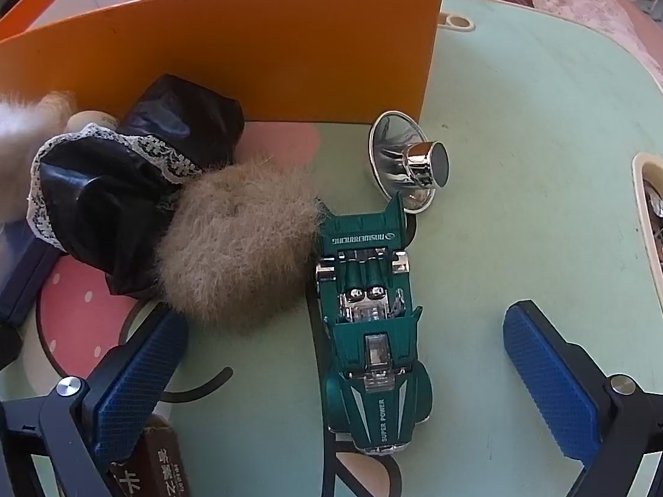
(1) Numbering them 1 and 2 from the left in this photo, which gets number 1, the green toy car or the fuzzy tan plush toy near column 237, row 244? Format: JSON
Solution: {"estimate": "the fuzzy tan plush toy"}
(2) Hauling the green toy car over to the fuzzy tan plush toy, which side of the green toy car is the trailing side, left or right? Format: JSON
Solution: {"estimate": "right"}
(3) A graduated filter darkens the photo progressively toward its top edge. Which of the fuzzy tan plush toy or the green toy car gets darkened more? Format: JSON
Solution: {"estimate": "the fuzzy tan plush toy"}
